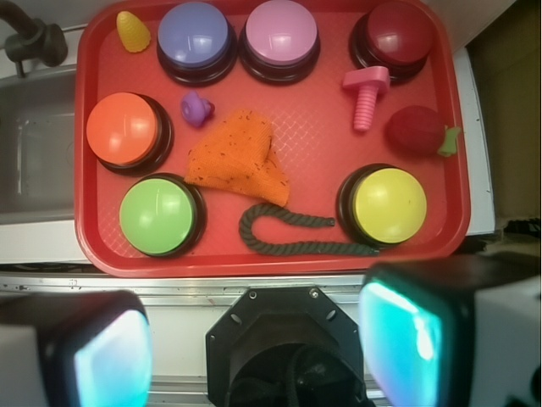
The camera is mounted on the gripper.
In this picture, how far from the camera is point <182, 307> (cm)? About 29.4cm
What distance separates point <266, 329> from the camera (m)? About 0.247m
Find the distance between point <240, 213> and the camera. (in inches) About 11.8in
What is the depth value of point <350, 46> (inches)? About 12.0in
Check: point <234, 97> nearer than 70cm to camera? Yes
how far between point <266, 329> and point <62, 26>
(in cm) About 42.3cm
